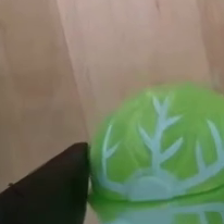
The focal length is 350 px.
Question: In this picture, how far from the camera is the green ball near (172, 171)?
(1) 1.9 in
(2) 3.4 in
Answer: 2

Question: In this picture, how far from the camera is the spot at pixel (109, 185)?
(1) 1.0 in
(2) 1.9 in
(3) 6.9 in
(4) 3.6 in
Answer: 4

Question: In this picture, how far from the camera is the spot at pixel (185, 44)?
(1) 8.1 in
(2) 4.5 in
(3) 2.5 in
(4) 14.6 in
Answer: 2

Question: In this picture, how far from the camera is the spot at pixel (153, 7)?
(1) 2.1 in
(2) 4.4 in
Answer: 2

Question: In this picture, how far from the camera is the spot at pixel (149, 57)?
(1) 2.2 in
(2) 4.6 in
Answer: 2

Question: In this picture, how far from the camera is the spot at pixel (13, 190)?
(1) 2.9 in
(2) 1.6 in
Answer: 1

